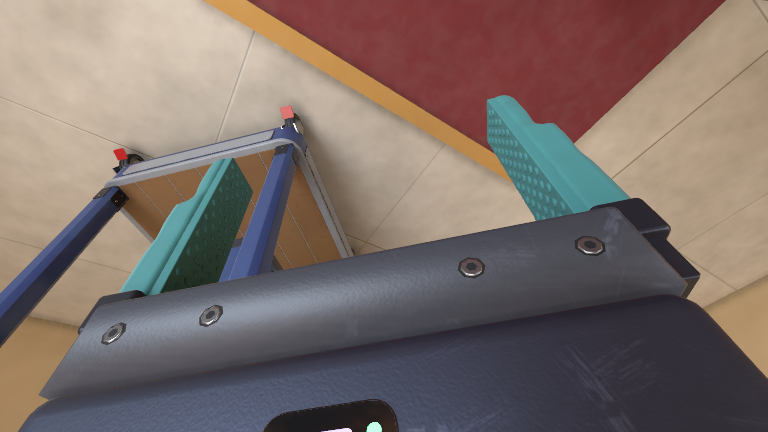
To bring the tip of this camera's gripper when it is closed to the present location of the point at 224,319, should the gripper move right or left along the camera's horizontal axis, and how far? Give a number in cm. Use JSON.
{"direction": "left", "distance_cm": 2.0}

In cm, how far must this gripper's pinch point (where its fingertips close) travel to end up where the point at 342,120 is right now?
87.3

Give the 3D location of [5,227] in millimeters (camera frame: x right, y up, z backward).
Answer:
(-1300, -39, -1152)

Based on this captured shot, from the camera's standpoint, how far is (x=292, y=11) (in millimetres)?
781

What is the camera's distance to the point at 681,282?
0.166 ft

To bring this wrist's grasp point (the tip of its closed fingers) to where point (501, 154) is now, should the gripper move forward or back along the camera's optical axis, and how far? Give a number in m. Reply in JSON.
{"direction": "back", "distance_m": 0.019}

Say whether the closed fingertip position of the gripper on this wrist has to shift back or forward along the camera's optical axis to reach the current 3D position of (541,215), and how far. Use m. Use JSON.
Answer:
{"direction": "back", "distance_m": 0.045}

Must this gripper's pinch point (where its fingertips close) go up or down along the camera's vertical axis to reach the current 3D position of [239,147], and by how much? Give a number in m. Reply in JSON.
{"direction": "up", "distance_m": 0.146}

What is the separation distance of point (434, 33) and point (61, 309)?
1854mm

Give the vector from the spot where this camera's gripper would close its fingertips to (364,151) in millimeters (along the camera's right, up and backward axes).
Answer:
(-51, 172, -899)

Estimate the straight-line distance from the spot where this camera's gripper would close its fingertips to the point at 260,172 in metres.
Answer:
0.809

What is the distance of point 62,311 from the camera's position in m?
1.463

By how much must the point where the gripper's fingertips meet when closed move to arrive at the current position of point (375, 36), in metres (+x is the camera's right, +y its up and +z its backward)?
(-0.011, 0.411, -0.676)

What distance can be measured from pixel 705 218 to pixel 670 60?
2.543ft

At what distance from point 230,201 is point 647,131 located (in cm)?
131.8

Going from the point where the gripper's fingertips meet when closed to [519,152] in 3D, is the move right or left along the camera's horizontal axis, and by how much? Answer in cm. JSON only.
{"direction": "right", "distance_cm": 5.5}

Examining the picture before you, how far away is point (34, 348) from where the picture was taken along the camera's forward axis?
1408 millimetres

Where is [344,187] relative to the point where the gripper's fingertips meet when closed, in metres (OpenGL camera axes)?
(-0.123, 0.066, -0.983)

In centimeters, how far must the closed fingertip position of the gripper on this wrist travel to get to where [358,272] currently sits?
9.4

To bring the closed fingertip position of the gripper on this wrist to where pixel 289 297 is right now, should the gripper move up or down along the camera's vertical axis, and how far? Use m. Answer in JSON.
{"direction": "down", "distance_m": 0.046}
